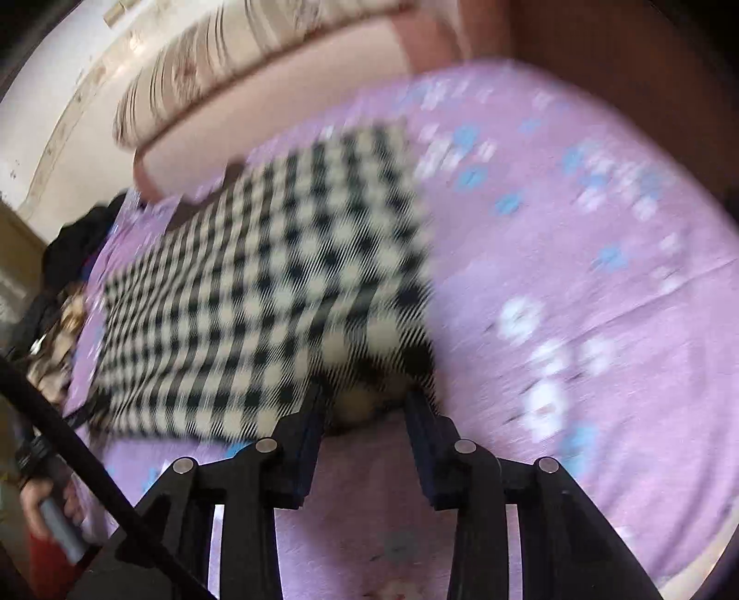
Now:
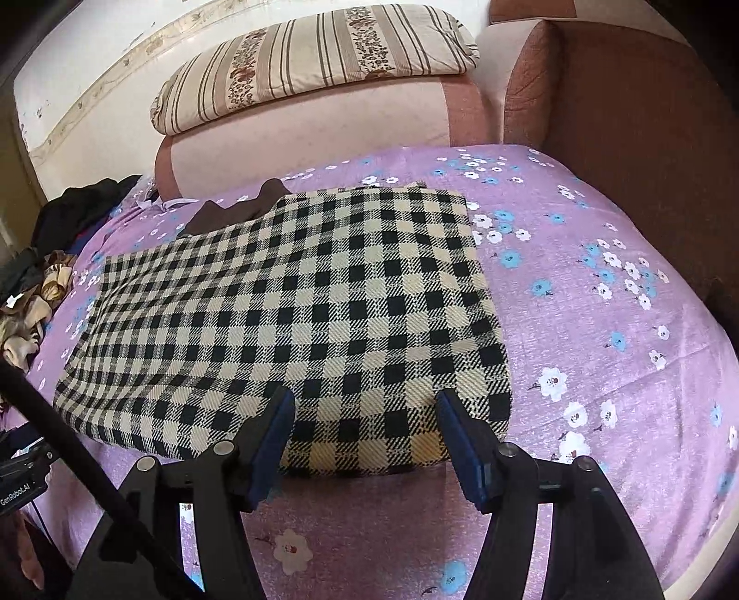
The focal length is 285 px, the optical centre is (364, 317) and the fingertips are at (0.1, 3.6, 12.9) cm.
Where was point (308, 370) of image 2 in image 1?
[286, 333]
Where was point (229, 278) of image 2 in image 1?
[212, 262]
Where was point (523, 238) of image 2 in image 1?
[486, 155]
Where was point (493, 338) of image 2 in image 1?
[428, 274]
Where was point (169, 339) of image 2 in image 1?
[172, 335]
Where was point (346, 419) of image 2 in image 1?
[314, 373]
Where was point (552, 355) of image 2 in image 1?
[519, 285]
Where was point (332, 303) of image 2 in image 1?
[304, 262]
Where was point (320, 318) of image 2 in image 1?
[296, 280]
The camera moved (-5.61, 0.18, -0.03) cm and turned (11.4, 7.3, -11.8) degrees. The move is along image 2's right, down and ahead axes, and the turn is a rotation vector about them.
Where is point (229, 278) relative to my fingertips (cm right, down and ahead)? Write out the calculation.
Match in image 1: (212, 262)
Lens distortion: too large to triangulate
Depth ~ 23.5 cm
Right of the camera ~ -12.2 cm
Down from the camera ~ -3.6 cm
From the fingertips = (right, down, depth) - fingertips = (-12.2, -3.6, 23.5) - (0.1, 3.6, 12.9) = (-12.3, -7.2, 10.6) cm
Between the fingers? no
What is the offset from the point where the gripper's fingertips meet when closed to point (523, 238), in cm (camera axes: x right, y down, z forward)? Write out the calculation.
Match in image 1: (486, 155)
Lens distortion: large, but it mostly cancels out here
With the camera's turn undone = (486, 155) rotated by (-11.4, -7.3, 11.8) degrees = (459, 249)
Parallax in x = 459 - 523 = -64 px
Pixels from centre = 459 - 364 = 95 px
Depth = (focal length * move right - pixels from centre * move ahead) / parallax = (285 * (-5.61) - 95 * (-0.03)) / (-64) = (-1598.85 - (-2.85)) / (-64) = -1596 / (-64) = 24.9 cm
Right of the camera ~ 16.1 cm
Down from the camera ~ -8.0 cm
From the fingertips = (right, down, depth) - fingertips = (16.1, -8.0, 24.9) - (0.1, 3.6, 12.9) = (16.0, -11.6, 12.0) cm
Between the fingers? no
